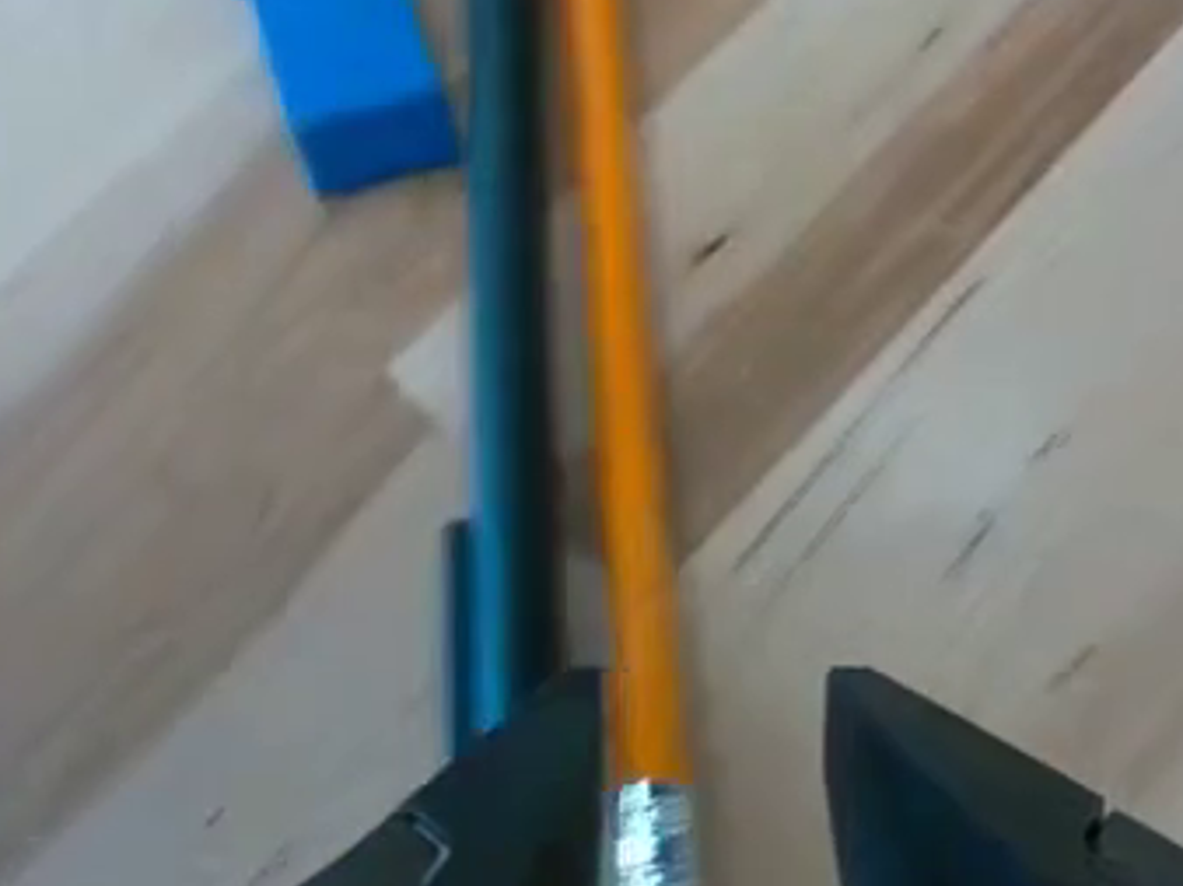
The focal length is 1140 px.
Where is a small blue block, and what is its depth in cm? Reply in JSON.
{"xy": [348, 47], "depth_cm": 14.4}
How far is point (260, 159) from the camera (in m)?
0.148
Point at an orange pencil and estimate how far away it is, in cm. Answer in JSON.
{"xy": [659, 863], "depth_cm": 13.0}
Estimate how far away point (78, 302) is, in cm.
14.4
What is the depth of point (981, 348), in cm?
14.7
